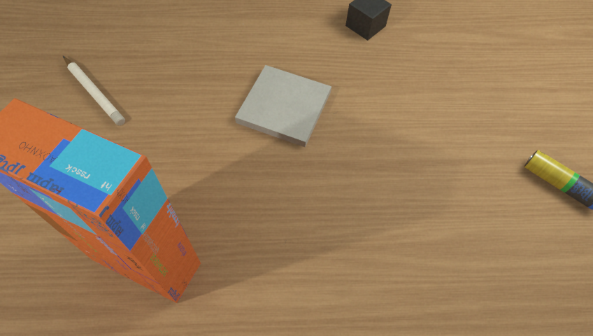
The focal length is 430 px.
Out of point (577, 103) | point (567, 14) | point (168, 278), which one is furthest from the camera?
point (567, 14)

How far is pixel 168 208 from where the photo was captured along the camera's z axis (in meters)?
0.271

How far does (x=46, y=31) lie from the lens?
1.665ft

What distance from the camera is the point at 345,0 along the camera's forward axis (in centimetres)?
55.1

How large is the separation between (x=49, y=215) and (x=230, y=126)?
20.9cm

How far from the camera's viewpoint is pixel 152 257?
0.907ft

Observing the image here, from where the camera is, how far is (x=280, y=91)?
1.513 ft

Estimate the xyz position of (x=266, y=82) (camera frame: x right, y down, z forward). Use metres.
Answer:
(-0.032, -0.091, 0.466)

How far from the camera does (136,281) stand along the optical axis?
361mm

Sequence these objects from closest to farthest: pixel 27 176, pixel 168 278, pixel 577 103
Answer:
1. pixel 27 176
2. pixel 168 278
3. pixel 577 103

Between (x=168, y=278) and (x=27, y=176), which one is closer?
(x=27, y=176)

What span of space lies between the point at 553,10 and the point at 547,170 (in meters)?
0.263

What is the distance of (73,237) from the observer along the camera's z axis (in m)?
0.306

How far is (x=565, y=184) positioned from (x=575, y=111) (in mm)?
112

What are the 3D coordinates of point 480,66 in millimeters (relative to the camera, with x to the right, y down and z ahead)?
(213, -117, 501)

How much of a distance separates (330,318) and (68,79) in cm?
37.1

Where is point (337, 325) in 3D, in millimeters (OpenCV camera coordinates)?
(33, 128, 354)

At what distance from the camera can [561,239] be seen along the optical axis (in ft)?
1.304

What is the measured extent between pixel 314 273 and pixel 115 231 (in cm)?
19.6

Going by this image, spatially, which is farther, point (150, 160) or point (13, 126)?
point (150, 160)

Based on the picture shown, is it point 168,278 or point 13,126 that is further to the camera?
point 168,278

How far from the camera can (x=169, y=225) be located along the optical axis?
0.926ft

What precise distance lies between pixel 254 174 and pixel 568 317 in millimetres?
298
